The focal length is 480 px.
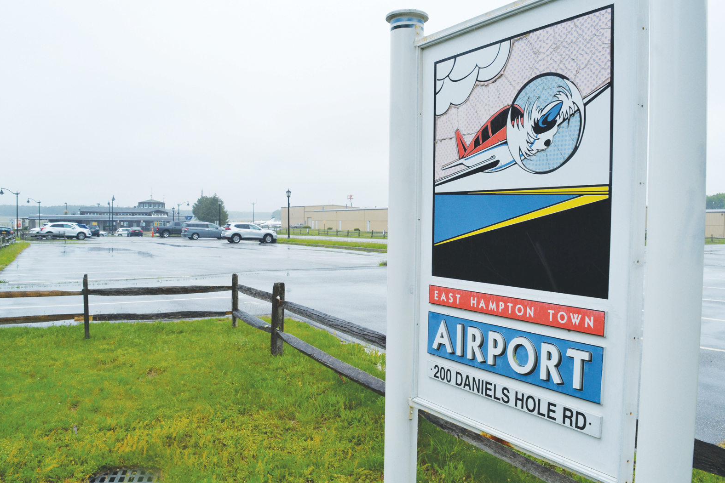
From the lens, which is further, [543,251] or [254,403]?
[254,403]

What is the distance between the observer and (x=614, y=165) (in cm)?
153

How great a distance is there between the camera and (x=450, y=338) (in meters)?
2.11

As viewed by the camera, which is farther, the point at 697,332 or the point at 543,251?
the point at 543,251

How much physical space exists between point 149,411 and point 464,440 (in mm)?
2935

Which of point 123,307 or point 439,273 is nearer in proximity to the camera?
point 439,273

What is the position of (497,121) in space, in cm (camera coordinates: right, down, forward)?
(53, -47, 187)

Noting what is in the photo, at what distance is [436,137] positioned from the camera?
217 cm

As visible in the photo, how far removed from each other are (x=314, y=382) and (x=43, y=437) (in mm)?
2465

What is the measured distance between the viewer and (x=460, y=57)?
6.78 ft

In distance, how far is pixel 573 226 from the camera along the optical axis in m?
1.68

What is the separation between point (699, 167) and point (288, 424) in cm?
388

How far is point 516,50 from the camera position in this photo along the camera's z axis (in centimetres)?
182

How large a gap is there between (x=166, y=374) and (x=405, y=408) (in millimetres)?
4169

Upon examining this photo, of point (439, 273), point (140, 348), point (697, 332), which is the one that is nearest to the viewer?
point (697, 332)

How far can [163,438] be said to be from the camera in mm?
4024

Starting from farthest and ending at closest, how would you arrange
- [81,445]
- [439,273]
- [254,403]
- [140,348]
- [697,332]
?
[140,348]
[254,403]
[81,445]
[439,273]
[697,332]

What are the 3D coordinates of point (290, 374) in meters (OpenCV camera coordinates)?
(-0.82, 1.52, 5.47)

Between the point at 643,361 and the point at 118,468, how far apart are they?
3.82m

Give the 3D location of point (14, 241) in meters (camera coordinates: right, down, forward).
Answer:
(-25.20, 0.04, 34.73)

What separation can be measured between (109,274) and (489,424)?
16540 mm

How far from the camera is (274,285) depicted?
6112 mm

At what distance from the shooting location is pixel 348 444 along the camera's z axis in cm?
393
